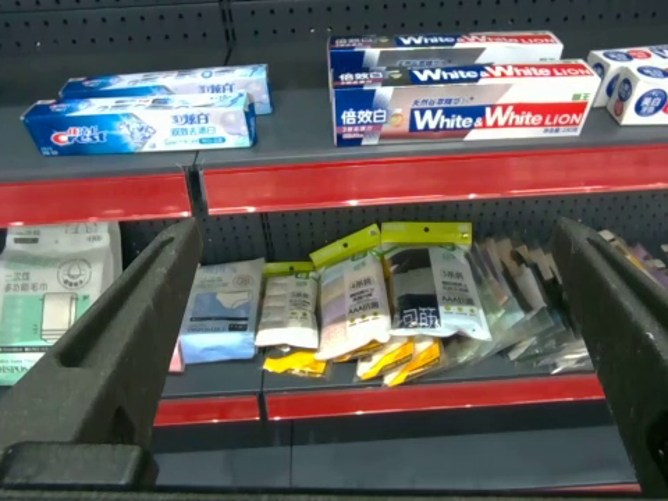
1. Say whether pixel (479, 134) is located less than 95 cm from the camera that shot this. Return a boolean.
True
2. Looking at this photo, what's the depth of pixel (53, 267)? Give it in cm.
73.6 cm
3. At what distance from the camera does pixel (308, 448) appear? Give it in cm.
103.3 cm
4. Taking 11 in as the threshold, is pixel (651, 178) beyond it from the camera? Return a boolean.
True
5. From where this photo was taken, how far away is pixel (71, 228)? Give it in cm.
76.6 cm
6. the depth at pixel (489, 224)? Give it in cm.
86.5 cm
